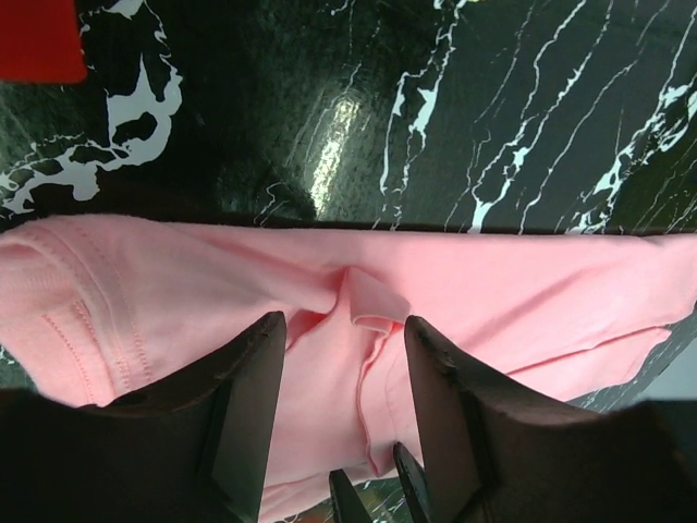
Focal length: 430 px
**Question:** Give an estimate of the distance between the surface at (x=550, y=151) and the surface at (x=351, y=153).
**Answer:** 4.3 inches.

**Question:** Compute the depth of the surface at (x=104, y=159) in camera coordinates.
**Answer:** 4.3 inches.

**Question:** Can you estimate how far the surface at (x=364, y=355) is from the surface at (x=512, y=154)?
**Answer:** 4.5 inches.

**Question:** Estimate how far from the lens the surface at (x=228, y=40) is.
**Answer:** 4.2 inches.

